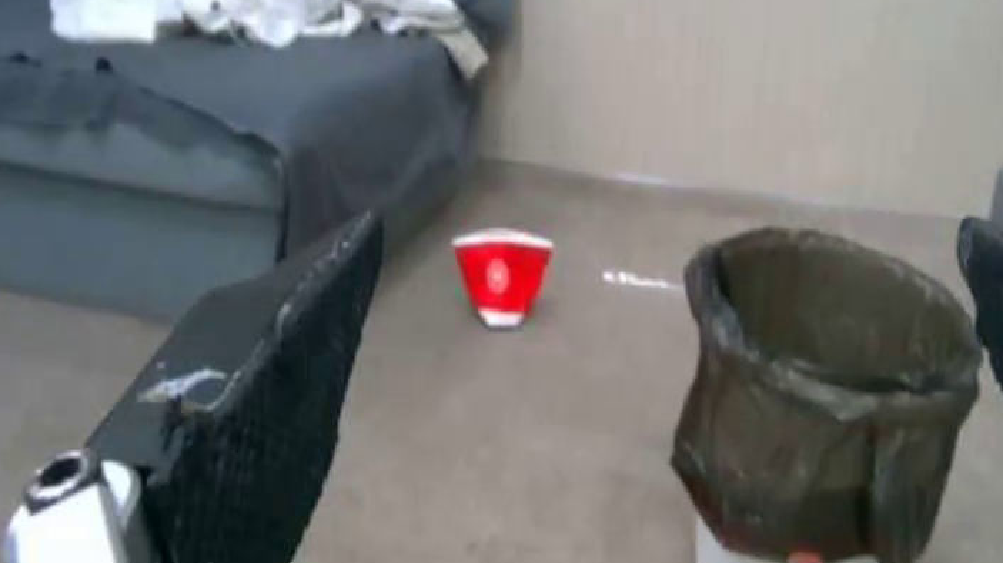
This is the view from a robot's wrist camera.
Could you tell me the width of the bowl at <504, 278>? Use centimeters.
12.3 centimeters.
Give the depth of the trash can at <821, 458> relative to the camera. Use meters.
0.540 meters.
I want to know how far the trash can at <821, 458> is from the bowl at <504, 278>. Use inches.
23.7 inches.
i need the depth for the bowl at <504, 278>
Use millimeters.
1053 millimeters.
